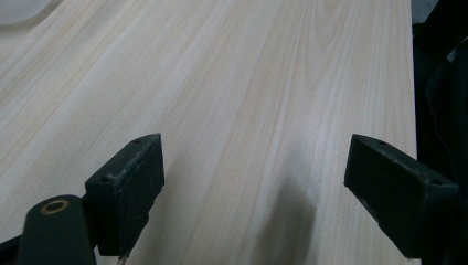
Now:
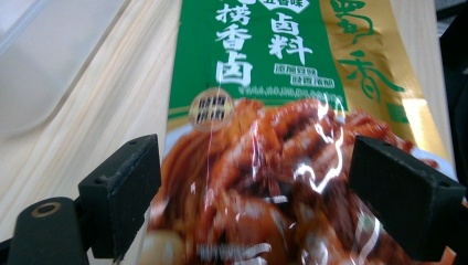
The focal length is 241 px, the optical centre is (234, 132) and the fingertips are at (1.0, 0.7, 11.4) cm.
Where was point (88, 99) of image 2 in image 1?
[78, 10]
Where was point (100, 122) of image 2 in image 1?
[88, 30]
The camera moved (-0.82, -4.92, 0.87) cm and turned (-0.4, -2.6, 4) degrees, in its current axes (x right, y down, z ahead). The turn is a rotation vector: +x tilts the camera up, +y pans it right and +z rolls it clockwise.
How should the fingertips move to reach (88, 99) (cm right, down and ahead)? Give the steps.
Same point in image 1: (78, 10)
Lens distortion: small
With the camera's turn undone = (78, 10) rotated by (0.4, 2.6, -4) degrees = (85, 22)
Parallax in y = 22 - 99 = -77 px
Pixels from centre = 22 - 132 = -110 px
Depth = (focal length × move down - pixels from centre × move ahead) / parallax = (241 × (-4.92) - (-110) × 0.87) / (-77) = (-1185.72 - (-95.7)) / (-77) = -1090.02 / (-77) = 14.2 cm
Right of the camera = (x - centre x) × depth / focal length = (88 - 234) × 14.2 / 241 = -8.6 cm
Down from the camera = (y - centre y) × depth / focal length = (99 - 132) × 14.2 / 241 = -1.9 cm
From the fingertips = (right, down, depth) - fingertips = (-8.6, -1.9, 14.2) - (1.0, 0.7, 11.4) = (-9.6, -2.6, 2.8) cm
Between the fingers? no
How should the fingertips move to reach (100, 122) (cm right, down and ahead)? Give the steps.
Same point in image 1: (88, 30)
Lens distortion: small
With the camera's turn undone = (88, 30) rotated by (0.4, 2.6, -4) degrees = (96, 41)
Parallax in y = 41 - 122 = -81 px
Pixels from centre = 41 - 132 = -91 px
Depth = (focal length × move down - pixels from centre × move ahead) / parallax = (241 × (-4.92) - (-91) × 0.87) / (-81) = (-1185.72 - (-79.17)) / (-81) = -1106.55 / (-81) = 13.7 cm
Right of the camera = (x - centre x) × depth / focal length = (100 - 234) × 13.7 / 241 = -7.6 cm
Down from the camera = (y - centre y) × depth / focal length = (122 - 132) × 13.7 / 241 = -0.6 cm
From the fingertips = (right, down, depth) - fingertips = (-7.6, -0.6, 13.7) - (1.0, 0.7, 11.4) = (-8.6, -1.3, 2.3) cm
Between the fingers? no
